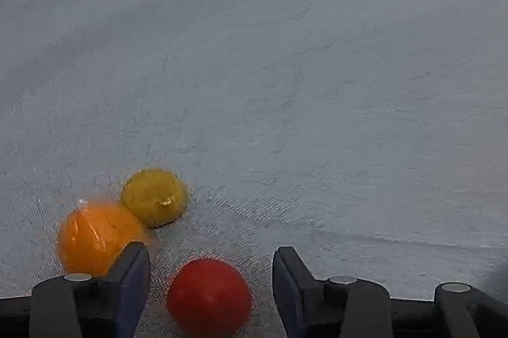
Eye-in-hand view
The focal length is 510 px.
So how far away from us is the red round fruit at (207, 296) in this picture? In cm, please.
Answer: 18.3 centimeters.
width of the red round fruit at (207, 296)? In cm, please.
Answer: 3.2 centimeters.
